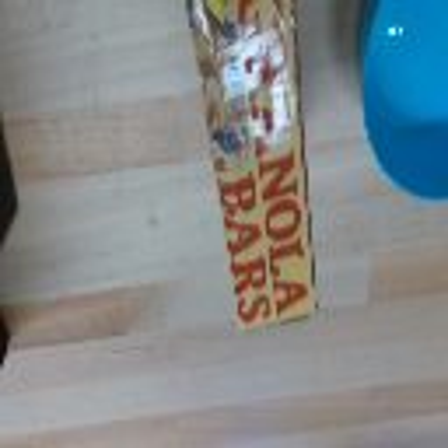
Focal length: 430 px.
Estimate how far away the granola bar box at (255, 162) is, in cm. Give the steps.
Physical size: about 3.3 cm
Opposite edges: (215, 165), (302, 159)
Apparent size = sqrt((302 - 215)^2 + (165 - 159)^2) = 87 px
Depth = focal length * physical size / apparent size = 430 * 3.3 / 87 = 16.3 cm
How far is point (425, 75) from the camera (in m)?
0.282
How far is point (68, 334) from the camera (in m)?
0.361
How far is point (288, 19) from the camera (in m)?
0.147
